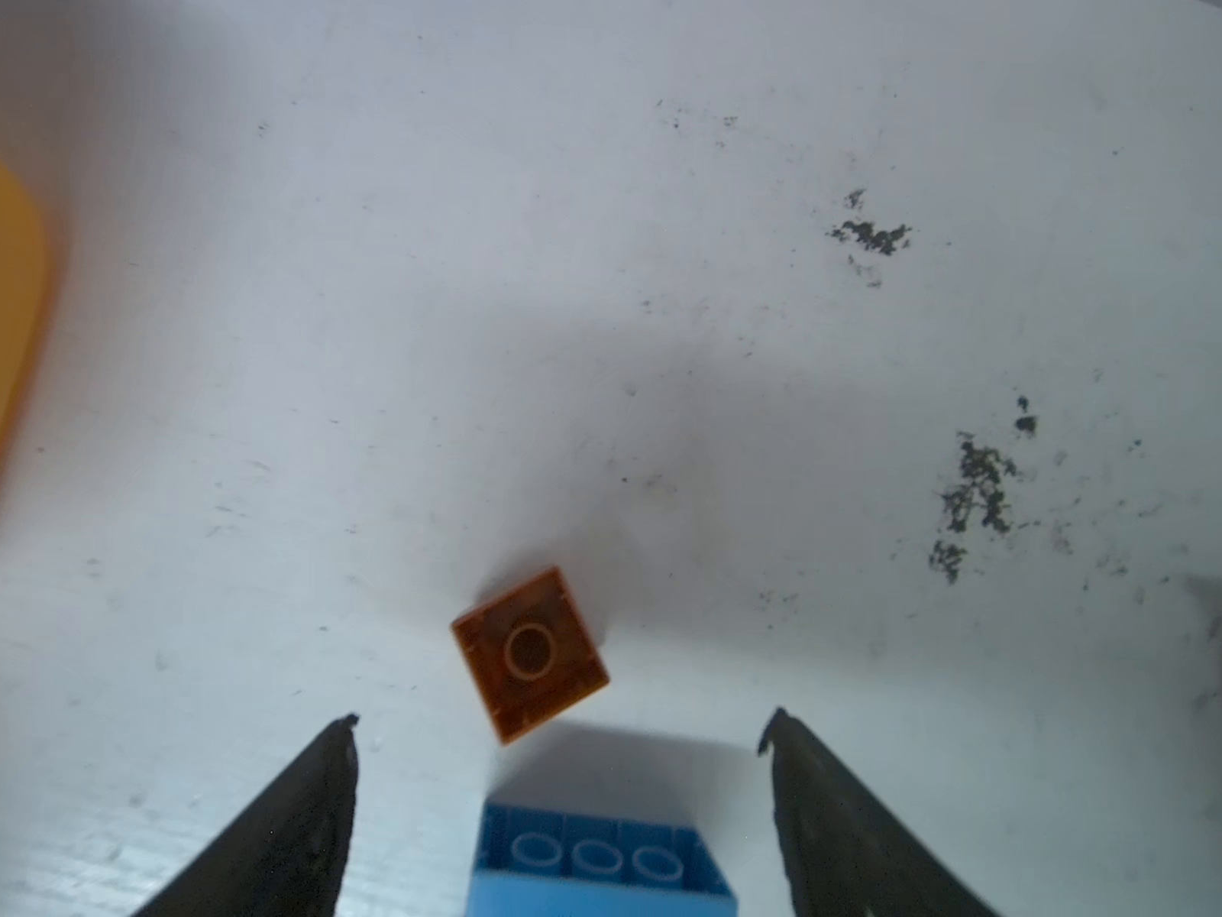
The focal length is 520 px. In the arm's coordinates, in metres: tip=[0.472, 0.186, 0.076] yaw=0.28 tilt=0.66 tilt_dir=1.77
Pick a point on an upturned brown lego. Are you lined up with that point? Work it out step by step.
Upturned brown lego: pixel (529, 651)
Spot straight below the gripper: (559, 692)
Offset right in the picture ≈ -0.009 m
Offset up in the picture ≈ 0.009 m
Picture right, in the arm's axes = (cos(yaw), sin(yaw)) = (cos(0.28), sin(0.28)) = (0.961, 0.276)
Picture up, in the arm's axes = (-sin(yaw), cos(yaw)) = (-0.276, 0.961)
Move = offset right · picture right + offset up · picture up = -0.009 · (0.961, 0.276) + 0.009 · (-0.276, 0.961) = (-0.011, 0.006) m
New position = tip + move = (0.472, 0.186) + (-0.011, 0.006) = (0.461, 0.192) m
Distance to move = √((-0.011)² + 0.006²) = 0.013 m
Lined up (within 0.02 m)? 0.013 < 0.02, so yes
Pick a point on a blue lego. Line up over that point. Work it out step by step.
Blue lego: pixel (598, 865)
Spot straight below the gripper: (559, 692)
Offset right in the picture ≈ 0.011 m
Offset up in the picture ≈ -0.044 m
Picture right, in the arm's axes = (cos(yaw), sin(yaw)) = (cos(0.28), sin(0.28)) = (0.961, 0.276)
Picture up, in the arm's axes = (-sin(yaw), cos(yaw)) = (-0.276, 0.961)
Move = offset right · picture right + offset up · picture up = 0.011 · (0.961, 0.276) + (-0.044) · (-0.276, 0.961) = (0.023, -0.039) m
New position = tip + move = (0.472, 0.186) + (0.023, -0.039) = (0.495, 0.147) m
Distance to move = √(0.023² + (-0.039)²) = 0.045 m
Lined up before moving (within 0.02 m)? 0.045 ≥ 0.02, so no
